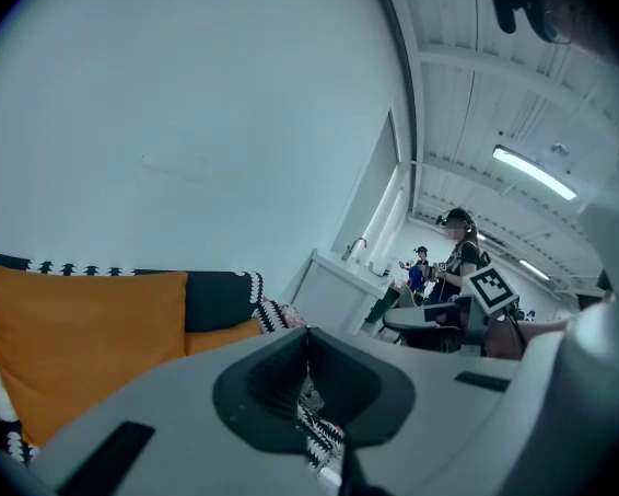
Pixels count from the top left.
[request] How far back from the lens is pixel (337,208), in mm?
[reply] 1115 mm, roughly.
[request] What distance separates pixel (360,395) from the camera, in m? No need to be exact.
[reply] Estimated at 0.06 m.
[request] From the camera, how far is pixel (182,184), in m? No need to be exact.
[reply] Approximately 0.37 m.
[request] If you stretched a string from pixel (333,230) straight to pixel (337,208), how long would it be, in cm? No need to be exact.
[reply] Looks like 17 cm.
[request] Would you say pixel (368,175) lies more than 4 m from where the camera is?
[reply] no
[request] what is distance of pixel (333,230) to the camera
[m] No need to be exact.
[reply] Looks like 1.20 m.
